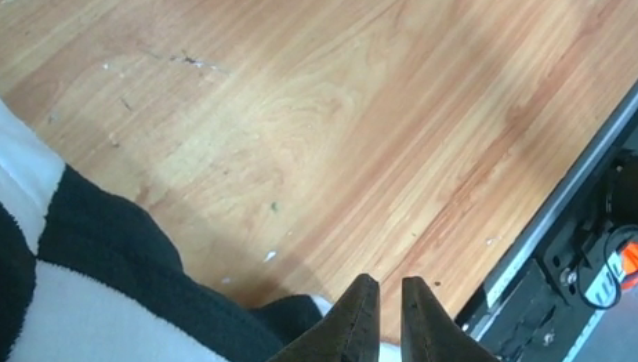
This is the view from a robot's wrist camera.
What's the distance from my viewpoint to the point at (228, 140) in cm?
29.6
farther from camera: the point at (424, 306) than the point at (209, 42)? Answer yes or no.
no
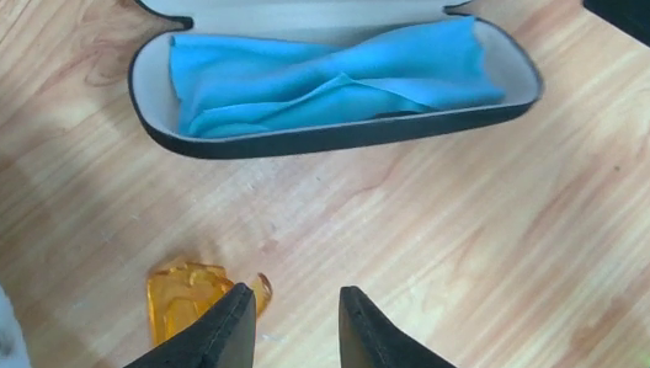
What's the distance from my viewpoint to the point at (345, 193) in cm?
24.6
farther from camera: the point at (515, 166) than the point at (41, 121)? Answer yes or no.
yes
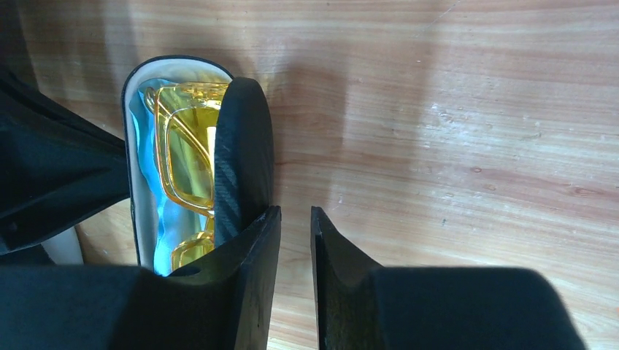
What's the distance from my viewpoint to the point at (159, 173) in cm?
15.3
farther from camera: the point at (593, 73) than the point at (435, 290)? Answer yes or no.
yes
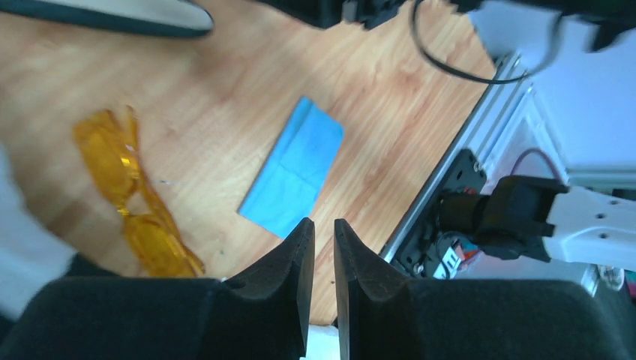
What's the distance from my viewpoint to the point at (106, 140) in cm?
24.9
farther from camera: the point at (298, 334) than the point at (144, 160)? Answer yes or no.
no
